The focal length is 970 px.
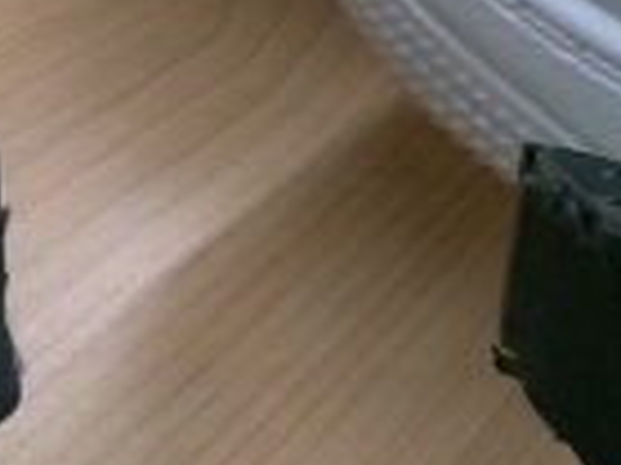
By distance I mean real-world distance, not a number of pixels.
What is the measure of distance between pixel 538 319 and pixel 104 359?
9.3cm

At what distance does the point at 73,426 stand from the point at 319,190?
0.244ft

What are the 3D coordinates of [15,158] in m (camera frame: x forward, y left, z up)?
(0.187, 0.059, 0.015)

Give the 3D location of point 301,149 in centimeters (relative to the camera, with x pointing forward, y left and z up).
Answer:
(21.2, 0.3, 1.8)

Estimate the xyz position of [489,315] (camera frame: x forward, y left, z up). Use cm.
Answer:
(20.7, -3.5, -1.7)

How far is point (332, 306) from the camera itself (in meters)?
0.195

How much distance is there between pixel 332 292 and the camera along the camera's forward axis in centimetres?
19.7

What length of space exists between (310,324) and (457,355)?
31 mm

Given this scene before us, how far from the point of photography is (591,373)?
9.4 centimetres

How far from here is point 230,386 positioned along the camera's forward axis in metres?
0.179

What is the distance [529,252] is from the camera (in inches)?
4.10

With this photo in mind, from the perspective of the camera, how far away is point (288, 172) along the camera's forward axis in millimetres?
208

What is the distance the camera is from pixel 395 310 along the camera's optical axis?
200 mm

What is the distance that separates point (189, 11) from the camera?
0.726 ft

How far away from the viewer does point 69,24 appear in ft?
0.683
